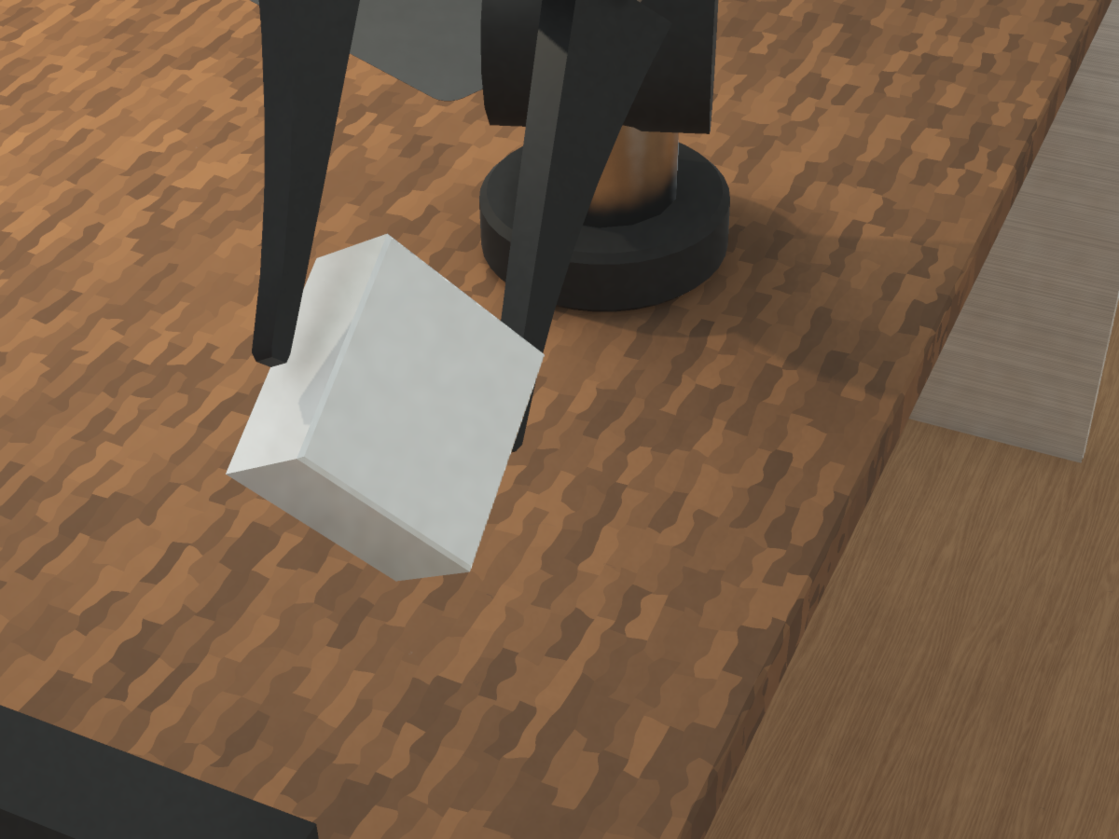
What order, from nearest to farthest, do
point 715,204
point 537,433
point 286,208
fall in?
point 286,208, point 537,433, point 715,204

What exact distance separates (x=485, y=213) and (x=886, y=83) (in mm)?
301

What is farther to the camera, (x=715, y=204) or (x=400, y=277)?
(x=715, y=204)

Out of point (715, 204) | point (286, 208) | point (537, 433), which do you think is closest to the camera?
point (286, 208)

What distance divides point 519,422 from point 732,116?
0.703 metres

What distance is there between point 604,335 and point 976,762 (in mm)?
935

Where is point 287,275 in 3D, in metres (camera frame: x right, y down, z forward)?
(-0.053, -0.028, 0.353)

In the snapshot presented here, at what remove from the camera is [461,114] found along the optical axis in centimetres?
105.6

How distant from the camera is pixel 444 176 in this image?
100.2 centimetres

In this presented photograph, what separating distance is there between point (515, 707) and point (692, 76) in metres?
0.307

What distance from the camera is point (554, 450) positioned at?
2.678ft

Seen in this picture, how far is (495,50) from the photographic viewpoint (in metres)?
0.830

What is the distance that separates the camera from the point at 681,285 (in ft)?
2.949

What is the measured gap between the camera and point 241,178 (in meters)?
1.003

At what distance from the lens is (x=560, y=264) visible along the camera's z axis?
1.325 ft

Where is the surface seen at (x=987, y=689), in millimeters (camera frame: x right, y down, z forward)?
(411, 260, 1738)

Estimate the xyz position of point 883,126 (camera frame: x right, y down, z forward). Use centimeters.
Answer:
(18.6, -16.8, 103.8)

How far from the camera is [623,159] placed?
0.872 meters

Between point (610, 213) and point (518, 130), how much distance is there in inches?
6.67

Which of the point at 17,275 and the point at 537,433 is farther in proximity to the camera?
the point at 17,275

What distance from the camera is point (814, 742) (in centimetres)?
169.0

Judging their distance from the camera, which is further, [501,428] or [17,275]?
[17,275]

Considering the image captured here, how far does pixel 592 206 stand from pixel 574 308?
51 mm
